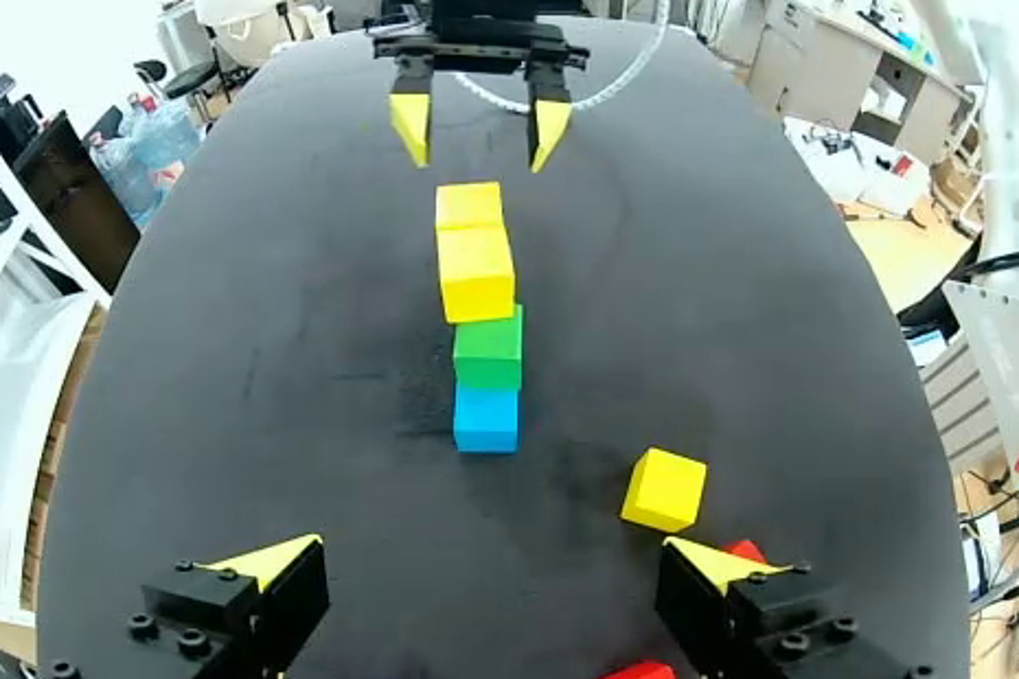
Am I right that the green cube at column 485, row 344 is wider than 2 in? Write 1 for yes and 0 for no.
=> 0
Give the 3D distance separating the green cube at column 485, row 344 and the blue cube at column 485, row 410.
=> 1.3 in.
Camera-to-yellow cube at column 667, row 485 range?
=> 7.9 in.
